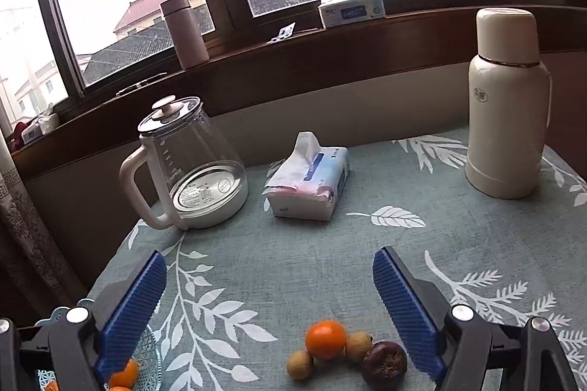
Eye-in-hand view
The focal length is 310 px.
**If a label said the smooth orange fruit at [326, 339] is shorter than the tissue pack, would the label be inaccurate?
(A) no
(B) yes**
A

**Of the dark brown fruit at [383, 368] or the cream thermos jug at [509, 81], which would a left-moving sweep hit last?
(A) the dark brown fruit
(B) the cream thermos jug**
A

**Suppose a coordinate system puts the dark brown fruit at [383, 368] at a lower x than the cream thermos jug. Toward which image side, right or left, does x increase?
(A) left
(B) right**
B

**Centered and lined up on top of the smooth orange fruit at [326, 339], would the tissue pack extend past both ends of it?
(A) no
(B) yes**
B

